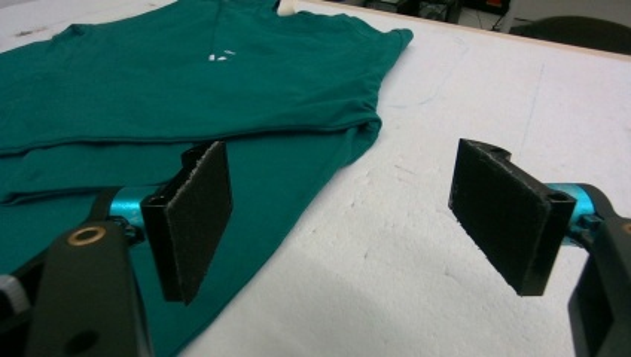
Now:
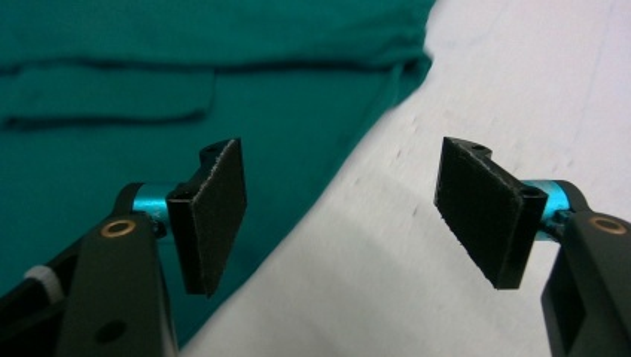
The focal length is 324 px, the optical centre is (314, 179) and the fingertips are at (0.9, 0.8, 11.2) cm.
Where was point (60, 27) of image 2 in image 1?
[64, 115]
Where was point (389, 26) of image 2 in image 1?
[344, 95]
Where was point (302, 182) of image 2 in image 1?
[264, 233]
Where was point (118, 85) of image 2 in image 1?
[108, 160]
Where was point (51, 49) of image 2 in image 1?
[54, 134]
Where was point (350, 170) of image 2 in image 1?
[308, 221]
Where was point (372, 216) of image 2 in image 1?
[326, 260]
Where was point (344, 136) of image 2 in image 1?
[302, 192]
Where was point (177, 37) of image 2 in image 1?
[163, 117]
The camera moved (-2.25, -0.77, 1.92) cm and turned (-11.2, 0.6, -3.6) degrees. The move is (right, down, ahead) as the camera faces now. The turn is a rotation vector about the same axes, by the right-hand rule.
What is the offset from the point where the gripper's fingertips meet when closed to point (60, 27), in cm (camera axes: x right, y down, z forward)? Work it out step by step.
Match in image 1: (64, 115)
Lens distortion: small
Corrected for the turn = (64, 115) rotated by (11.2, -0.6, 3.6) degrees = (49, 27)
Disparity in x = 49 - 60 = -11 px
Pixels from centre = 49 - 314 = -265 px
Depth = (focal length · move right - pixels from centre · move ahead) / disparity = (324 · (-2.25) - (-265) · 1.92) / (-11) = (-729 - (-508.8)) / (-11) = -220.2 / (-11) = 20.0 cm
Right of the camera ≈ -15.9 cm
Down from the camera ≈ -9.5 cm
From the fingertips = (right, down, depth) - fingertips = (-15.9, -9.5, 20.0) - (0.9, 0.8, 11.2) = (-16.8, -10.3, 8.8) cm
If I closed now, would that point be between the fingertips? no
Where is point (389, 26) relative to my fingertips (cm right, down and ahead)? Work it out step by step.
Match in image 1: (344, 95)
Lens distortion: small
Corrected for the turn = (344, 95) rotated by (11.2, -0.6, 3.6) degrees = (350, 25)
Disparity in x = 350 - 389 = -39 px
Pixels from centre = 350 - 314 = 36 px
Depth = (focal length · move right - pixels from centre · move ahead) / disparity = (324 · (-2.25) - 36 · 1.92) / (-39) = (-729 - 69.12) / (-39) = -798.12 / (-39) = 20.5 cm
Right of the camera = (x - centre x) · depth / focal length = (389 - 314) · 20.5 / 324 = 4.7 cm
Down from the camera = (y - centre y) · depth / focal length = (26 - 179) · 20.5 / 324 = -9.7 cm
From the fingertips = (right, down, depth) - fingertips = (4.7, -9.7, 20.5) - (0.9, 0.8, 11.2) = (3.8, -10.5, 9.3) cm
If I closed now, would that point be between the fingertips? no
